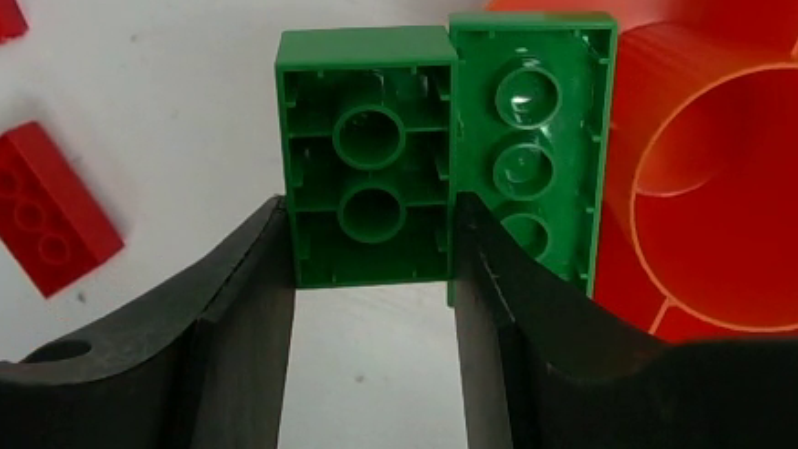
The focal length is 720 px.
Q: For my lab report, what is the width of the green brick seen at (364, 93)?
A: approx. 1.2 inches
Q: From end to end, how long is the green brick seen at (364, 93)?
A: approx. 2.0 inches
